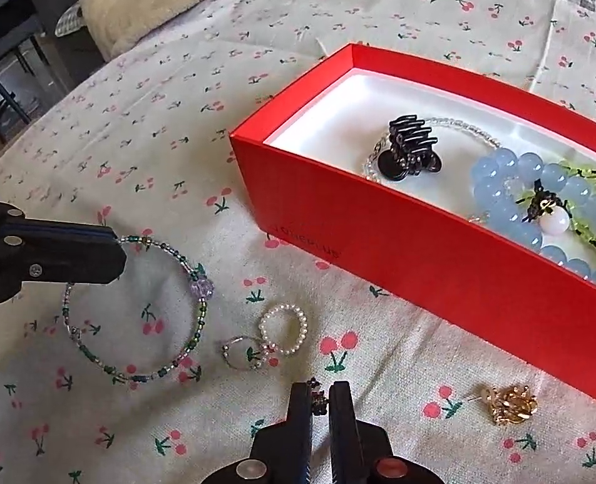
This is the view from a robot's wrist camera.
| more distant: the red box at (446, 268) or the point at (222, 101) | the point at (222, 101) |
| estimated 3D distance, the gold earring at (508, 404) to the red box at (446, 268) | 5.8 cm |
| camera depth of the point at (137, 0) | 51.2 cm |
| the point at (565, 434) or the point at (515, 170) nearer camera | the point at (565, 434) |
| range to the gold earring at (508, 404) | 11.7 cm |
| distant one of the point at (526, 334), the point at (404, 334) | the point at (404, 334) |
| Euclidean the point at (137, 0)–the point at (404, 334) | 65.6 cm |
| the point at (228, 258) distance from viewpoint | 17.5 cm |
